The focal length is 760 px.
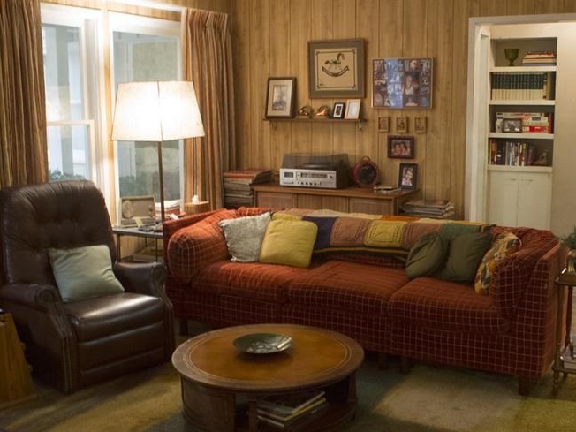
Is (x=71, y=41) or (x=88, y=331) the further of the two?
(x=71, y=41)

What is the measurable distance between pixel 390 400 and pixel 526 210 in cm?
379

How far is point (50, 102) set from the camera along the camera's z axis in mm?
5054

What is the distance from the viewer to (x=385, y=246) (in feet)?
15.4

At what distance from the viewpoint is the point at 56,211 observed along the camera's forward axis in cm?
446

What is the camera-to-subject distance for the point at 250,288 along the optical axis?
14.8ft

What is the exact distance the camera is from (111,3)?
540cm

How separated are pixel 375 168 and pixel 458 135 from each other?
697 millimetres

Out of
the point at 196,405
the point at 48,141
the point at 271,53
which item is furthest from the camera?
the point at 271,53

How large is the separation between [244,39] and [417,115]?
1.74m

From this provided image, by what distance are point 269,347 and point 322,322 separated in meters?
0.91

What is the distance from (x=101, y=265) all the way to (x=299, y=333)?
52.7 inches

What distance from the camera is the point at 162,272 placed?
4430 mm

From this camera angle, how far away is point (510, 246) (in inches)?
160

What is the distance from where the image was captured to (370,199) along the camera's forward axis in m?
5.80

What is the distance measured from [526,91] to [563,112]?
0.38m

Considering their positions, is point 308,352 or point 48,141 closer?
point 308,352

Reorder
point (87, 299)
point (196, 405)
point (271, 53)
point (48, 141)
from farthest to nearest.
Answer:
1. point (271, 53)
2. point (48, 141)
3. point (87, 299)
4. point (196, 405)

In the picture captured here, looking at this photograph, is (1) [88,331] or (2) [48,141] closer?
(1) [88,331]

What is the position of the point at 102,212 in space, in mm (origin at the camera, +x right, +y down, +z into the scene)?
(-1146, -22, 4682)

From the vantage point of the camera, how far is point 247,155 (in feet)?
22.2

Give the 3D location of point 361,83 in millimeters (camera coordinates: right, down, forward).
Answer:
(595, -1070, 6117)

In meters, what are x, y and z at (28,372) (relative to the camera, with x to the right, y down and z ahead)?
(-1.32, 0.79, 3.84)
